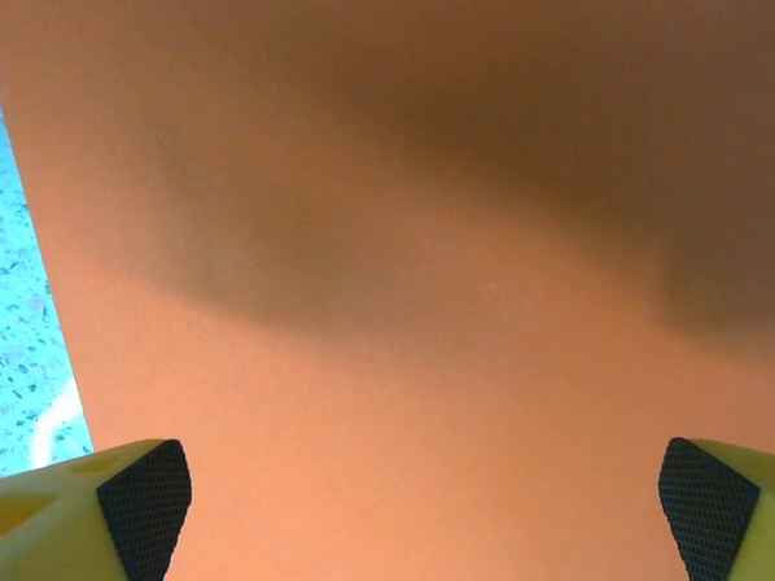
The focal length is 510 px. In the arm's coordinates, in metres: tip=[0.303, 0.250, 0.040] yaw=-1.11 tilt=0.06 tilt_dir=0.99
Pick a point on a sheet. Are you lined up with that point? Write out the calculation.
Sheet: pixel (415, 284)
Going straight down, the gripper lands at: (427, 368)
Gap right in the picture ≈ -0.002 m
Gap up in the picture ≈ 0.022 m
Picture right, in the arm's axes = (cos(yaw), sin(yaw)) = (cos(-1.11), sin(-1.11)) = (0.445, -0.896)
Picture up, in the arm's axes = (-sin(yaw), cos(yaw)) = (0.896, 0.445)
Move = gap right × picture right + gap up × picture up = -0.002 × (0.445, -0.896) + 0.022 × (0.896, 0.445) = (0.019, 0.012) m
Goal = tip + move = (0.303, 0.250) + (0.019, 0.012) = (0.322, 0.262) m
Length of the move = √(0.019² + 0.012²) = 0.022 m
Lined up (within 0.02 m)? 0.022 ≥ 0.02, so no
